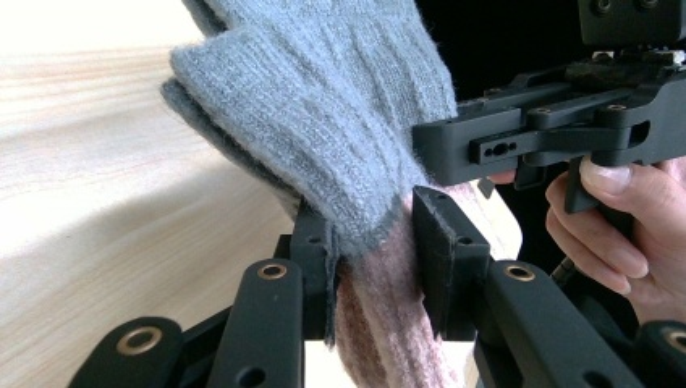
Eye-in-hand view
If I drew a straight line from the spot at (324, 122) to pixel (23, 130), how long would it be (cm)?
Roughly 15.1 cm.
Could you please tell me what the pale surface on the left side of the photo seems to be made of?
It seems to be made of light-coloured wood.
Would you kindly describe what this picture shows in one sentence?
A black gripper holds a bunched piece of grey-blue and pink knitted fabric over a pale wooden surface, while a hand on the right holds another black gripper-like device near it.
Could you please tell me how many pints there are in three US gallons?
There are 24 US pints in three US gallons.
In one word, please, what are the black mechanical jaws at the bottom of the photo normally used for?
Gripping
